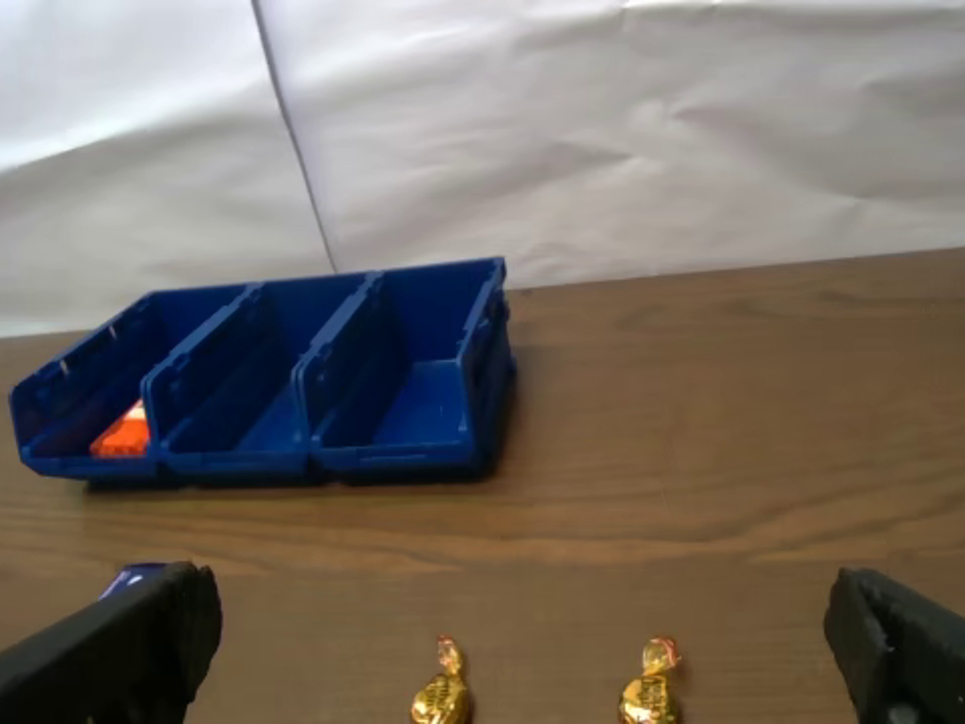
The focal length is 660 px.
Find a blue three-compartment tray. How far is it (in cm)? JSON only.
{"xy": [338, 375], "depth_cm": 40.3}
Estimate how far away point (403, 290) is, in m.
0.49
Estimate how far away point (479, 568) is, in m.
0.33
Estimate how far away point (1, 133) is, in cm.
59.9
